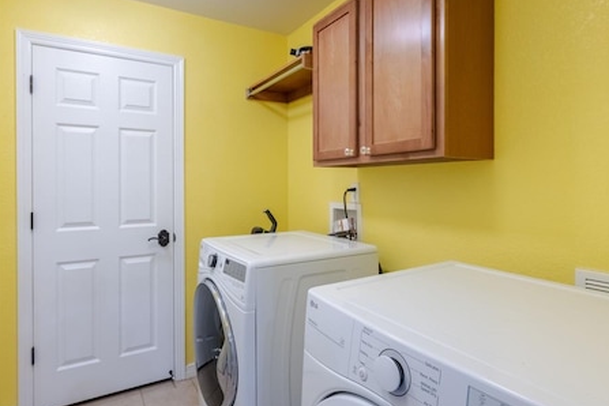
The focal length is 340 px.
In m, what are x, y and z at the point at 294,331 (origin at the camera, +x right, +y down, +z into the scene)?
(-0.05, 0.50, 1.35)

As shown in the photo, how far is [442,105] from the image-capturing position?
1177 mm

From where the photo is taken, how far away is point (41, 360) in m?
1.76

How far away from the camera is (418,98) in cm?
123

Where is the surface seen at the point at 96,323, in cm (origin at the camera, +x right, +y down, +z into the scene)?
(-124, 71, 190)

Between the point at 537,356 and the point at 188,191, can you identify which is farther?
the point at 188,191

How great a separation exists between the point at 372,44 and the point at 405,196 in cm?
73

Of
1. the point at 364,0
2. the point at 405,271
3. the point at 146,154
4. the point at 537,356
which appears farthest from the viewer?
the point at 146,154

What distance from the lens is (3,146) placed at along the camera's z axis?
63.1 inches

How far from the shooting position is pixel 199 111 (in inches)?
86.6

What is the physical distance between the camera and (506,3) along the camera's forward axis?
4.30 ft

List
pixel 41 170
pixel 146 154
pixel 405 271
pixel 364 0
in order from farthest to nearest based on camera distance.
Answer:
pixel 146 154 → pixel 41 170 → pixel 364 0 → pixel 405 271

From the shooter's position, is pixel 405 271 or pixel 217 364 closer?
pixel 405 271

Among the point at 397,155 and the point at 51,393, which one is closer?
the point at 397,155

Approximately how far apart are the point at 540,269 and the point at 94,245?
2.14 meters

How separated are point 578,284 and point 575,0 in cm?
90

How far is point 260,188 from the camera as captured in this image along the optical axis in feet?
8.13

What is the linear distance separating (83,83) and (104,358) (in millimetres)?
1631

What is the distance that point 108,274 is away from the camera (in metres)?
1.93

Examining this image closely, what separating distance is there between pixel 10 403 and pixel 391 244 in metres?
2.18

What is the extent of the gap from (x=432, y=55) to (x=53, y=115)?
75.7 inches

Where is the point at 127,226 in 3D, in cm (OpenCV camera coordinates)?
(-110, 14, 198)

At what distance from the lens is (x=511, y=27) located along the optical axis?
1.30 meters
